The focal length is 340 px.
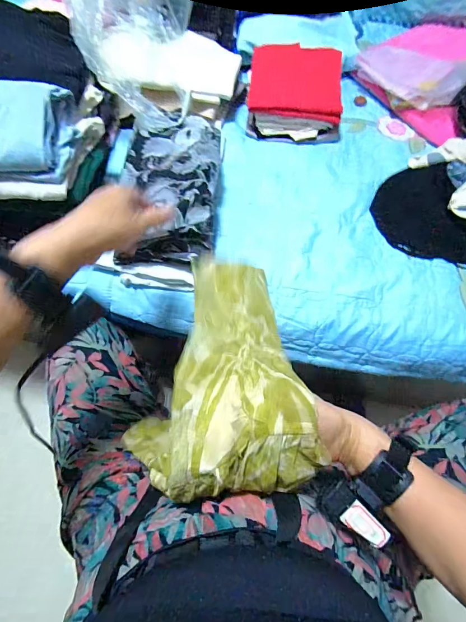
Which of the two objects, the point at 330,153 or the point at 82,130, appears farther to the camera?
the point at 330,153

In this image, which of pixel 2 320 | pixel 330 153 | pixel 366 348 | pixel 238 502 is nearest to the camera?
pixel 2 320

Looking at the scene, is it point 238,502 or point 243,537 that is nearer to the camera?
point 243,537

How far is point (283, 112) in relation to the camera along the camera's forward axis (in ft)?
2.368

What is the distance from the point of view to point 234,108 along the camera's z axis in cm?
77.1

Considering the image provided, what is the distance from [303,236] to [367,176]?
21.2 centimetres

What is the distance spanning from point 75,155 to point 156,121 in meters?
0.200

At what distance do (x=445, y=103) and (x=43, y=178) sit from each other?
2.601 ft

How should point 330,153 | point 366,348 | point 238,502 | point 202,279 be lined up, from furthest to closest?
1. point 330,153
2. point 366,348
3. point 202,279
4. point 238,502

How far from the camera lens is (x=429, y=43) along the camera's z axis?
2.992 ft

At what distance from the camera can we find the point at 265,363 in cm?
35.5

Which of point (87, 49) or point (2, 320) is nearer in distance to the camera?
point (2, 320)

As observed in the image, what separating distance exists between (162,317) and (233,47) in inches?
25.51

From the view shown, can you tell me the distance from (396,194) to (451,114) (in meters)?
0.240

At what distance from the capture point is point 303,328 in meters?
0.585

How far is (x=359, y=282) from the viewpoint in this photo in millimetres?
596

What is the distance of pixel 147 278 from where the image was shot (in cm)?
58.0

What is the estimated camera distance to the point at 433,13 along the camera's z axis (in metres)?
0.912

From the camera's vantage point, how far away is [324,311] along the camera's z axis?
584 millimetres

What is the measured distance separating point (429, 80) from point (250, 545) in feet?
3.024

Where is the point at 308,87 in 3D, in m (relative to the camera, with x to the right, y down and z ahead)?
(0.160, -0.470, 0.724)

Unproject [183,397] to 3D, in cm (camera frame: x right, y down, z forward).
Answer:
(-5.2, 9.2, 36.5)

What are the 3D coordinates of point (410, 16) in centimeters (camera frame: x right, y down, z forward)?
(48.0, -79.6, 93.0)
